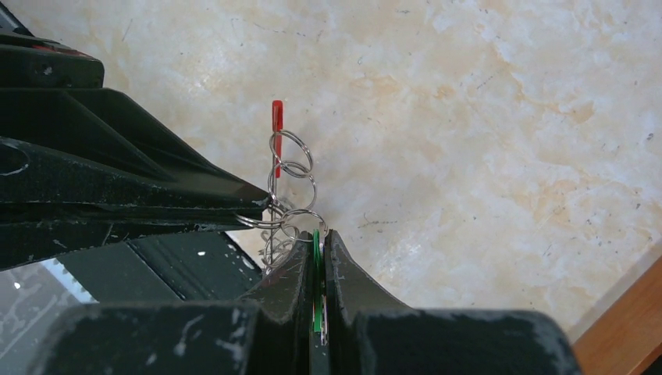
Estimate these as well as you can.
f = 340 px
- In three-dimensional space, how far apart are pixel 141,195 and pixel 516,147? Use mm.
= 270
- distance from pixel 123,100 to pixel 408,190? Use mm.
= 207
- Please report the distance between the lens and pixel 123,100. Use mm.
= 134
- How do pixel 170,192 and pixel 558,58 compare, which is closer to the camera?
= pixel 170,192
